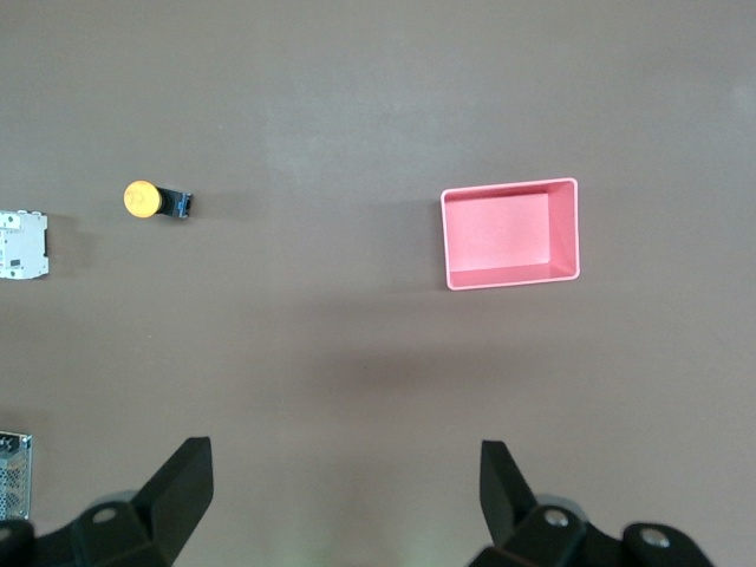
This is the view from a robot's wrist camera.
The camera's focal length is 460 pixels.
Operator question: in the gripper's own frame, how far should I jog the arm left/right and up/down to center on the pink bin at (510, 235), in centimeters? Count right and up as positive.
17.2, 7.4
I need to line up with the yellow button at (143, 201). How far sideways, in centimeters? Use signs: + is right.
-23.9
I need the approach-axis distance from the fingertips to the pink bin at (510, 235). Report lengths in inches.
15.7
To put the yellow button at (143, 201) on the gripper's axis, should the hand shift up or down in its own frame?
up
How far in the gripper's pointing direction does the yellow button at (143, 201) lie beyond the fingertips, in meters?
0.338
